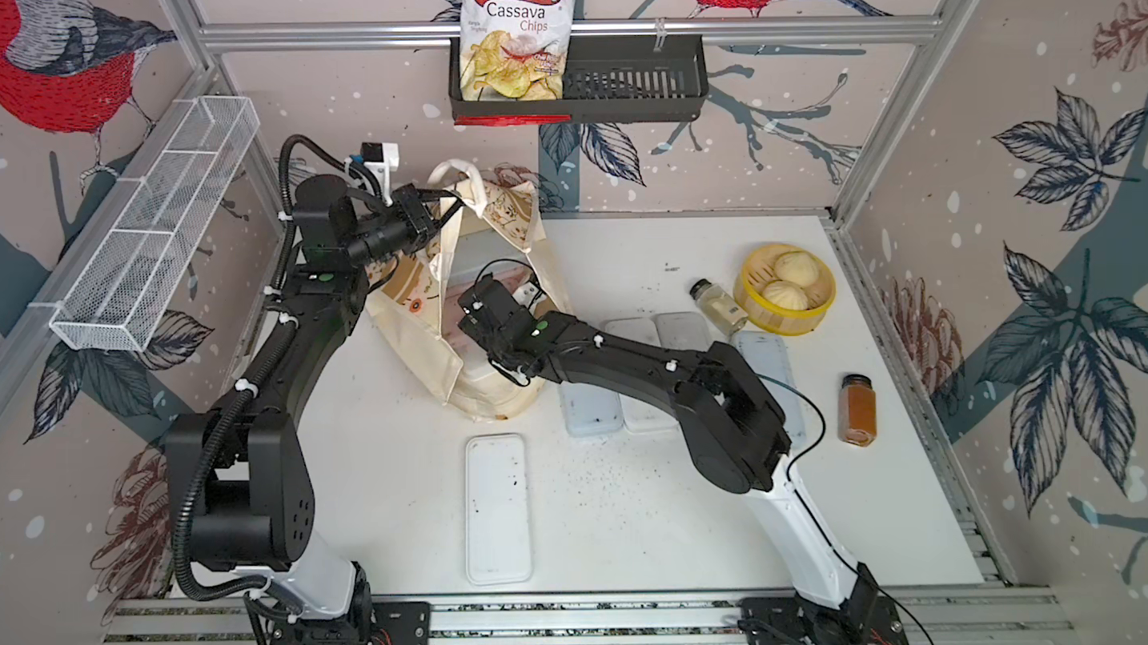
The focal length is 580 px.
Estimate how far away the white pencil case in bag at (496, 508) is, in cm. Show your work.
Actual size ≈ 8.9 cm
Endpoints: (465, 509), (528, 506)
Size in the image = sqrt((528 - 465)^2 + (509 - 506)^2) = 63 px
Distance from the camera = focal length * actual size / size in the image = 580 * 8.9 / 63 = 81.9 cm
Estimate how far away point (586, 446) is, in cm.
91.2
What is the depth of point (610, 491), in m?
0.87
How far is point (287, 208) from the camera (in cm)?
63.5
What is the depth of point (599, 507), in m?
0.85
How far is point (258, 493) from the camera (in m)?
0.45
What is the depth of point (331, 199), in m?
0.64
